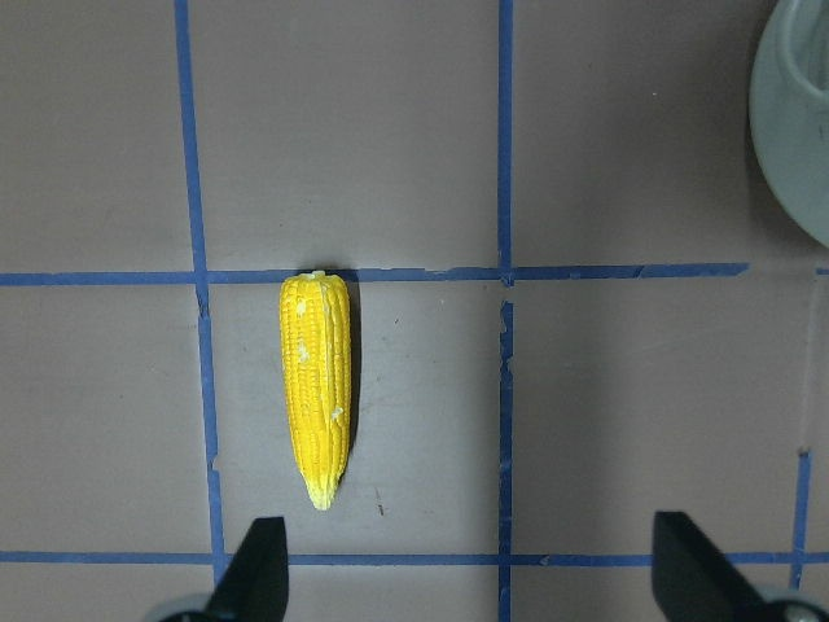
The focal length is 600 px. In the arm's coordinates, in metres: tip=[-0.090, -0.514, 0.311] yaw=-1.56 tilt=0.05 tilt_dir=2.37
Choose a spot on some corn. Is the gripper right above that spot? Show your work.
Corn: at (315, 327)
Spot straight below the gripper: (446, 331)
Error right in the picture ≈ -0.094 m
Error up in the picture ≈ 0.011 m
Picture right, in the arm's axes = (cos(yaw), sin(yaw)) = (cos(-1.56), sin(-1.56)) = (0.011, -1.000)
Picture up, in the arm's axes = (-sin(yaw), cos(yaw)) = (1.000, 0.011)
Move = error right × picture right + error up × picture up = -0.094 × (0.011, -1.000) + 0.011 × (1.000, 0.011) = (0.010, 0.094) m
New position = tip + move = (-0.090, -0.514) + (0.010, 0.094) = (-0.080, -0.420) m
Distance to move = √(0.010² + 0.094²) = 0.095 m
Lined up (within 0.02 m)? 0.095 ≥ 0.02, so no
